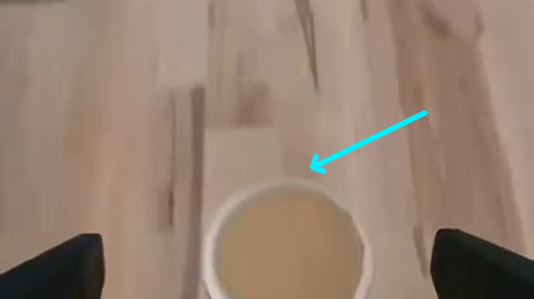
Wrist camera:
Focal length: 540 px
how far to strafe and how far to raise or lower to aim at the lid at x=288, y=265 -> Right 1.1 cm, down 3.8 cm
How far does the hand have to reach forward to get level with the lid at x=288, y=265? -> 6.2 cm
